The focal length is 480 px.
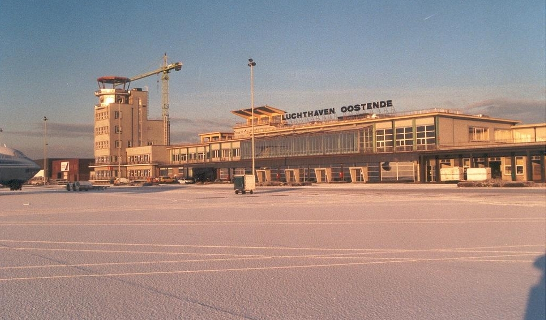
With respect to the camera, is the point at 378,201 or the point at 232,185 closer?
the point at 378,201

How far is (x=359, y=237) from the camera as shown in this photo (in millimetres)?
14273

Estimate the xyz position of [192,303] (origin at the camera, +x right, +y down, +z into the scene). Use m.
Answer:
(-1.27, 2.26, 7.54)

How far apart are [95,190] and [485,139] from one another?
6193 cm

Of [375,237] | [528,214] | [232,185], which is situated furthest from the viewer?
[232,185]

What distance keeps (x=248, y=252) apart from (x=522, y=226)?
422 inches

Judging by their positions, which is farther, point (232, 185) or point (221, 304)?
point (232, 185)

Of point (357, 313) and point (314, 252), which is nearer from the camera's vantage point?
point (357, 313)

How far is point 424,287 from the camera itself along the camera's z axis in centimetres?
848

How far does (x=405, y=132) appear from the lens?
77750 millimetres

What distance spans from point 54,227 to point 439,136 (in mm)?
64790

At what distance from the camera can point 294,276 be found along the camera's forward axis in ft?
30.7

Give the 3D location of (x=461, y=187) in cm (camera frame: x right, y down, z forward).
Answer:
(2195, 315, 5581)

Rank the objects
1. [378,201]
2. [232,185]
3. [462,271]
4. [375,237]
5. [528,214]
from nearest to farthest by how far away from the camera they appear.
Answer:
1. [462,271]
2. [375,237]
3. [528,214]
4. [378,201]
5. [232,185]

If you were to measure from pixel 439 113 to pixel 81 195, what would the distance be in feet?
171

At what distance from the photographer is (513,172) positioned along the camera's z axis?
227 ft

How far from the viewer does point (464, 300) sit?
7.71 meters

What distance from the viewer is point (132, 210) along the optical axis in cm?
2762

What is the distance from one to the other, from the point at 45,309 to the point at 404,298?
5.61m

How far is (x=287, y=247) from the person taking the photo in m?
12.8

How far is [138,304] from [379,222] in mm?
12577

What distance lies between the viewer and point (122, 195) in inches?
1957

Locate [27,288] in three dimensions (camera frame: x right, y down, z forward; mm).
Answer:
(-4367, 2278, 8516)
